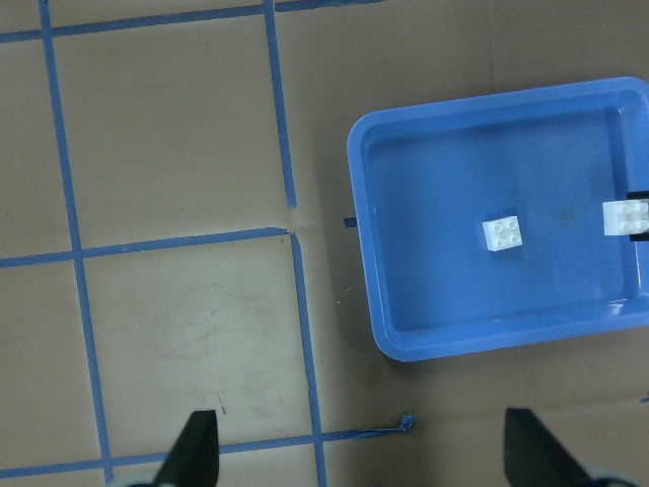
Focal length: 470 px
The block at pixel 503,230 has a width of 3.6 centimetres.
